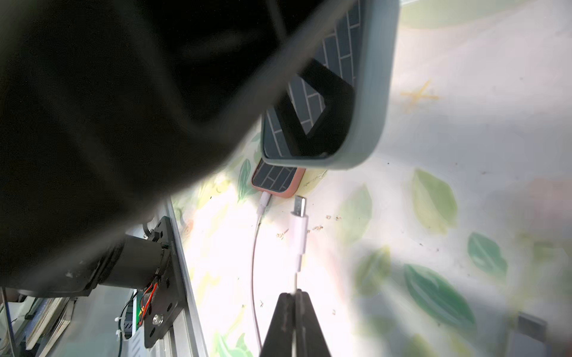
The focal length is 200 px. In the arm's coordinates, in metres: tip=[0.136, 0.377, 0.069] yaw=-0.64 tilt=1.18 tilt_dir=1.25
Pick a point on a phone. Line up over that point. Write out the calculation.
Phone: pixel (277, 180)
Spot straight below the gripper: (344, 310)
Gap right in the image ≈ -0.052 m
Gap up in the image ≈ 0.113 m
Image right, in the arm's axes = (cos(yaw), sin(yaw)) = (cos(-0.64), sin(-0.64)) = (0.802, -0.597)
Image up, in the arm's axes = (-sin(yaw), cos(yaw)) = (0.597, 0.802)
Move = gap right × image right + gap up × image up = -0.052 × (0.802, -0.597) + 0.113 × (0.597, 0.802) = (0.026, 0.122) m
Goal = tip + move = (0.136, 0.377) + (0.026, 0.122) = (0.162, 0.499) m
Distance to move = √(0.026² + 0.122²) = 0.125 m
Lined up before the move (within 0.02 m)? 0.125 ≥ 0.02, so no
